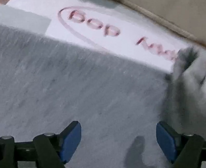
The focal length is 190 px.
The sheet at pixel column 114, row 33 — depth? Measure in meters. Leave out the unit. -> 0.307
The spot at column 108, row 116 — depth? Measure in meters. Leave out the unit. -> 0.209
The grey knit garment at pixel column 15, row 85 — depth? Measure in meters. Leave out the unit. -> 0.186
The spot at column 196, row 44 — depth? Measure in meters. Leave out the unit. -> 0.401
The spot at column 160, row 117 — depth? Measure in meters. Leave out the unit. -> 0.231
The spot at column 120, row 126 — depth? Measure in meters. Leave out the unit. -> 0.206
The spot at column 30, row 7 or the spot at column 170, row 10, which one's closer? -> spot at column 30, row 7
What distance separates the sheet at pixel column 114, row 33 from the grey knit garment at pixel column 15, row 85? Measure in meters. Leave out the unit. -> 0.182
